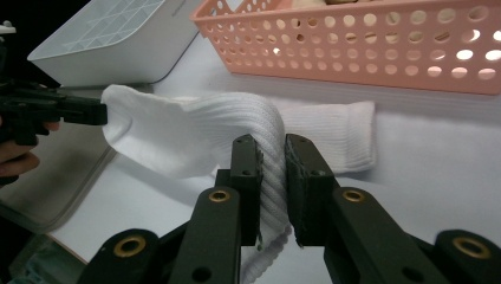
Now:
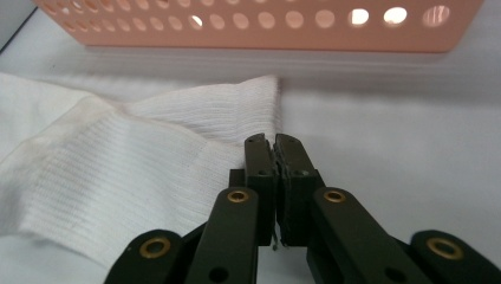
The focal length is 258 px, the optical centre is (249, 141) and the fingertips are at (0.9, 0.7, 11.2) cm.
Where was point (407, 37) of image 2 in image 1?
[466, 83]
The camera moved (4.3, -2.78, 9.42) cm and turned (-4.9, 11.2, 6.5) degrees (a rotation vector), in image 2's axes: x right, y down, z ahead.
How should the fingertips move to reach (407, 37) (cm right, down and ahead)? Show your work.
Match in image 1: (466, 83)
Lens distortion: small, but there's too little parallax to triangulate reliably
Estimated depth ≈ 11.8 cm
Right of the camera = (x - centre x) × depth / focal length = (407 - 249) × 11.8 / 258 = 7.2 cm
Down from the camera = (y - centre y) × depth / focal length = (37 - 141) × 11.8 / 258 = -4.8 cm
From the fingertips = (right, down, depth) - fingertips = (7.2, -4.8, 11.8) - (0.9, 0.7, 11.2) = (6.3, -5.5, 0.6) cm
If I closed now, would that point be between the fingertips? no
